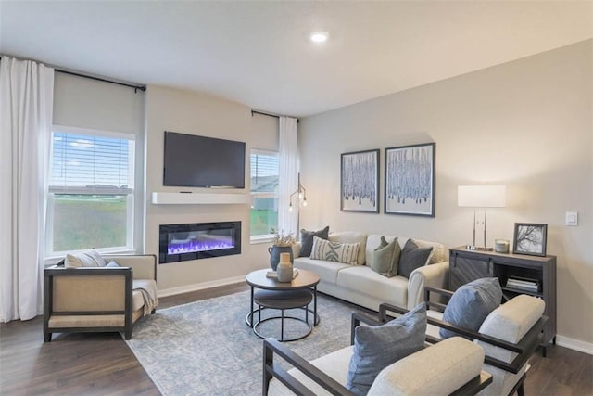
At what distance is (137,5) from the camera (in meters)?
2.42

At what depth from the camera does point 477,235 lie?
3.63m

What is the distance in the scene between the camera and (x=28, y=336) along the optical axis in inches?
119

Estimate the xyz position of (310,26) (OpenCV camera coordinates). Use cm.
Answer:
(12, -148, 269)

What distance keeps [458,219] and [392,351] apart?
2.98m

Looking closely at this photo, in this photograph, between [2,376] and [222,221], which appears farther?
[222,221]

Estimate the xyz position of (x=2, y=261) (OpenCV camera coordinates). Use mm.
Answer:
(-3141, 683, 3326)

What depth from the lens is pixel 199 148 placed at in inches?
182

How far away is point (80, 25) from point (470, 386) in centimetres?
377

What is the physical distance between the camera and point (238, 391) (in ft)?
7.26

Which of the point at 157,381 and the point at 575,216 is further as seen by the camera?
the point at 575,216

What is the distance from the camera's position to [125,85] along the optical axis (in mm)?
4188

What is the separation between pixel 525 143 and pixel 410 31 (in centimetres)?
175

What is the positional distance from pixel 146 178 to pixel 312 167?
2.84m

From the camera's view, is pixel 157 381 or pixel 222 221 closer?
pixel 157 381

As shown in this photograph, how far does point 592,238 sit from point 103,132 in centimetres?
550

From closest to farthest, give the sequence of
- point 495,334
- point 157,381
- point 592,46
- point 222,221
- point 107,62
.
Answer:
point 495,334
point 157,381
point 592,46
point 107,62
point 222,221

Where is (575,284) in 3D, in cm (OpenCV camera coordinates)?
(266, 82, 296)

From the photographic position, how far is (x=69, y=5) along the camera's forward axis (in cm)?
245

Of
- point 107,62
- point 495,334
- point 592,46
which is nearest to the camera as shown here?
point 495,334

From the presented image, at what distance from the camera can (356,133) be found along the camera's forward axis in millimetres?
5020

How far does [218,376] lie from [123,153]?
3230 millimetres

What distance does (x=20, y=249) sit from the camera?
3.41 meters
